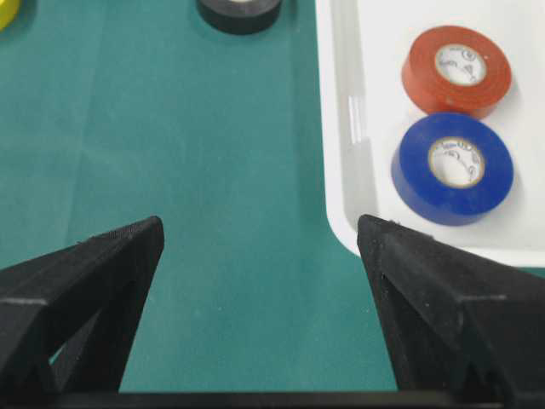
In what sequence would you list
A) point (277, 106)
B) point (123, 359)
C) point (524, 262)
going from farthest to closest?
point (277, 106), point (524, 262), point (123, 359)

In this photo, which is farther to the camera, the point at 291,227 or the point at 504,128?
the point at 504,128

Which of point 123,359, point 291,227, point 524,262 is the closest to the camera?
point 123,359

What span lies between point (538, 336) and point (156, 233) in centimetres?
10.1

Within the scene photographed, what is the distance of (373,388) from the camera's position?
30.7 cm

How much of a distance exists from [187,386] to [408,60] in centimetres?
25.9

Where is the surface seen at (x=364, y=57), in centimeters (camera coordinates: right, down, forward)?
(7.0, -11.4, 40.5)

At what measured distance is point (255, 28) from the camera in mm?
403

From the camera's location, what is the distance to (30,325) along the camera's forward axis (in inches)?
3.36

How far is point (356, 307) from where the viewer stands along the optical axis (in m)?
0.327

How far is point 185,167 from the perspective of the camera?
355mm

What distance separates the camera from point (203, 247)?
13.13 inches

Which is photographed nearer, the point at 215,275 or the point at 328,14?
the point at 215,275

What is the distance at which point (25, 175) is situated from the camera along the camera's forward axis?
34.2cm

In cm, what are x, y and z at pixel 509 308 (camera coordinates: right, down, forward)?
(3.8, 1.5, 8.6)

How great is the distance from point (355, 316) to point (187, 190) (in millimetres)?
129

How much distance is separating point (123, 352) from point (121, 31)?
1.052 feet

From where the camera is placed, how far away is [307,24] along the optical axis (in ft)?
1.362

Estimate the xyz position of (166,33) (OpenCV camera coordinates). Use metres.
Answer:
(-0.074, -0.130, 0.399)

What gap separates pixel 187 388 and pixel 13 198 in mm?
157

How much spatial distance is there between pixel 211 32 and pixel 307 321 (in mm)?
221

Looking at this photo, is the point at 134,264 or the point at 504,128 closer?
the point at 134,264

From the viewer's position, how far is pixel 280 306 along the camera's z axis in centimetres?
32.3
